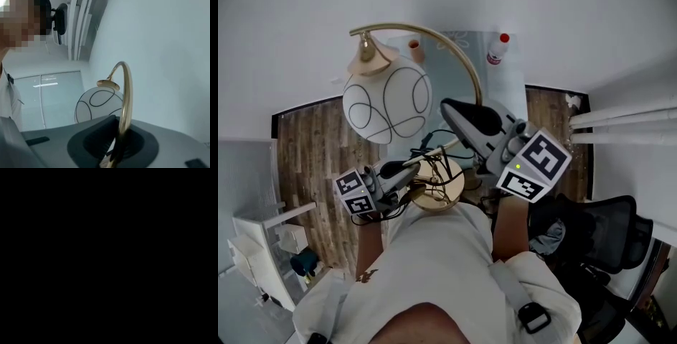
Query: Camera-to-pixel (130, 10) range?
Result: Approx. 560mm.
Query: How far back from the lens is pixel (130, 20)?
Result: Approx. 599mm.
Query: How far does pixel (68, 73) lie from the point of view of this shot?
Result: Approx. 2151mm.
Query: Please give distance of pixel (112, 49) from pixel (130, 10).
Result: Approx. 541mm.
